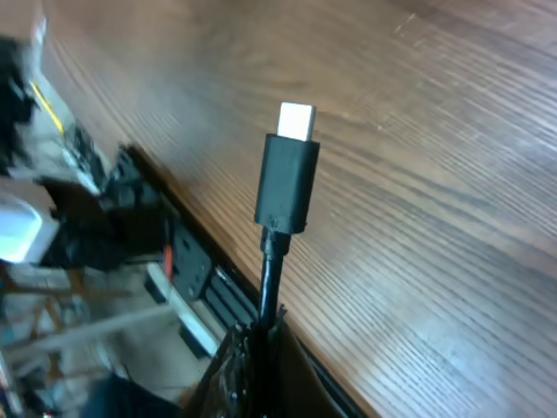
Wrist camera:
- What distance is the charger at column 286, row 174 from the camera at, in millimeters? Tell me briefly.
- Roughly 84 mm.
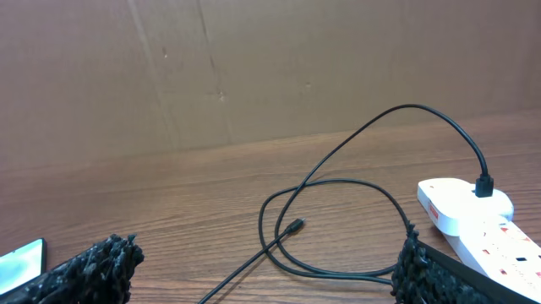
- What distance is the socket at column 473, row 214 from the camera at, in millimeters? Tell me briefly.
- Roughly 265 mm.
